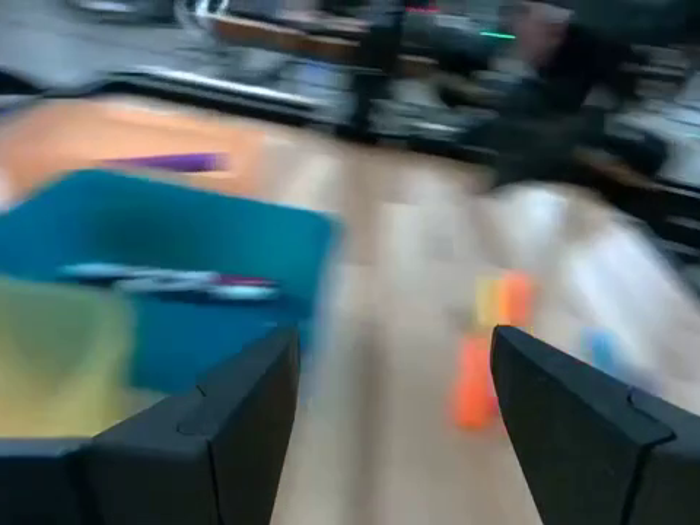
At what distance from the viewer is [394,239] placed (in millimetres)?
466

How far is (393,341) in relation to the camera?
335 millimetres

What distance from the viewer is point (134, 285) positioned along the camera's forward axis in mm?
325

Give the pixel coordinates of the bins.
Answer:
[242,328]

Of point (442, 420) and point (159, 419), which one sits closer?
point (159, 419)

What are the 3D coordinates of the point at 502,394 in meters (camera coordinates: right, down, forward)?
(0.032, 0.028, 0.099)

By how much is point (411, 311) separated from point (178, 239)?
0.18 meters

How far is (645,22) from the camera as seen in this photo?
11.32 inches

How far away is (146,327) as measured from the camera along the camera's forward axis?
0.23 meters

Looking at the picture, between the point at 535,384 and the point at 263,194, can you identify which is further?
the point at 263,194

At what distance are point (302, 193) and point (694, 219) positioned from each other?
65.8 cm

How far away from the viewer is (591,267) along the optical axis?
0.49 m

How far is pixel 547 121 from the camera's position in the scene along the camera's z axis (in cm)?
32.2

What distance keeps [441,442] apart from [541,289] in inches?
8.90

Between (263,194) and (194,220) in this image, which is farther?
(263,194)

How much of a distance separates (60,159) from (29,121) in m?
0.09

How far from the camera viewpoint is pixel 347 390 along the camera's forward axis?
288mm

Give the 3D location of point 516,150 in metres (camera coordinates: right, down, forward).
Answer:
(0.115, -0.077, 0.322)
